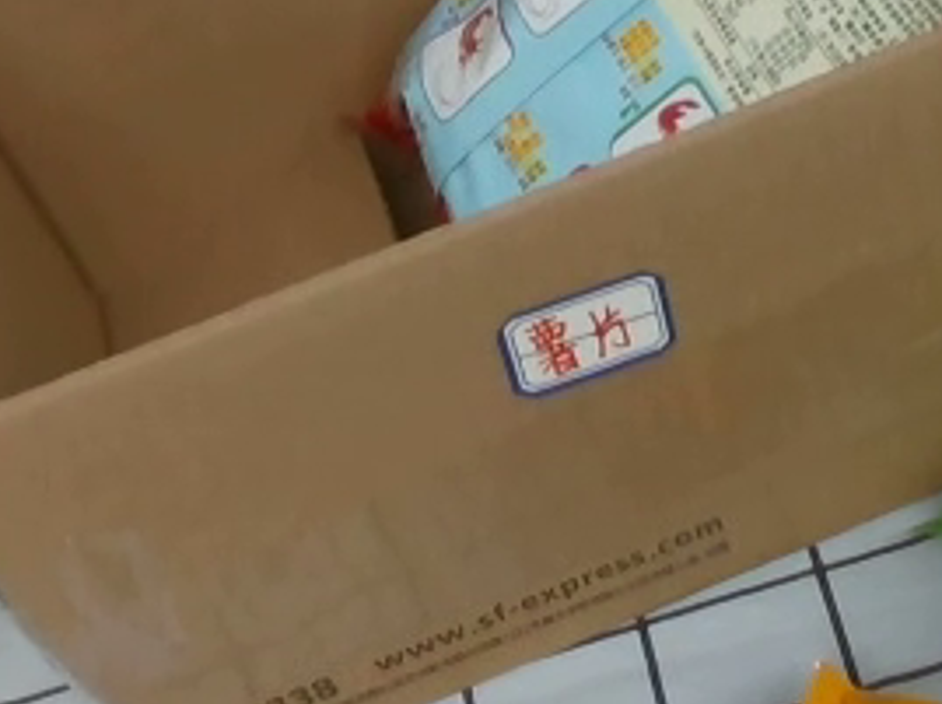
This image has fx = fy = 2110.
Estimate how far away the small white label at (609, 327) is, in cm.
47.7
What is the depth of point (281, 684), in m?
0.53
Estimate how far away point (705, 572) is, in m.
0.55
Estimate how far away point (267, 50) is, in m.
0.64
